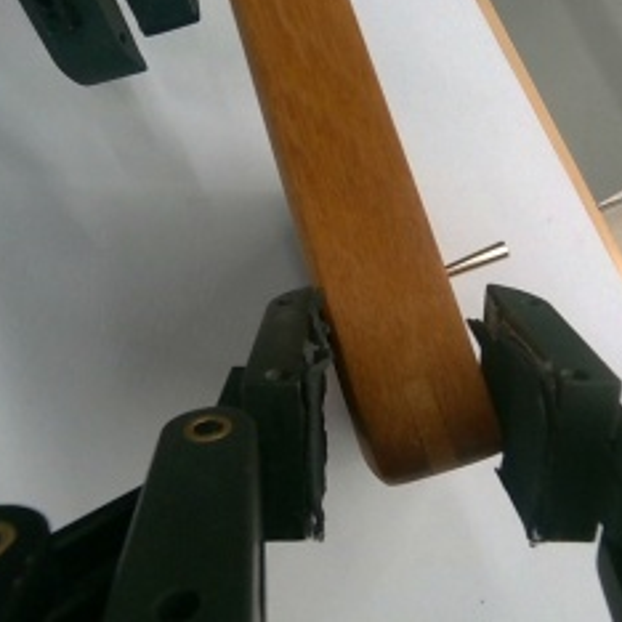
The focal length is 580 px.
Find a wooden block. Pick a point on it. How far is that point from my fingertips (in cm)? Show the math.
Where the fingertips would meet: pixel (400, 336), depth ≈ 11.2 cm
Wooden block: pixel (365, 224), depth ≈ 10.3 cm
Ahead = object depth - fingertip depth = 10.3 - 11.2 = -0.9 cm
Right of the fingertips ≈ -0.7 cm
Down from the fingertips ≈ -2.0 cm
Distance = √(ahead² + right² + down²) = √((-0.9)² + (-0.7)² + (-2.0)²) = 2.3 cm
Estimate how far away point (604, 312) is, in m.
0.38
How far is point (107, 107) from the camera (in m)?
0.22
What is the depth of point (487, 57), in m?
0.41
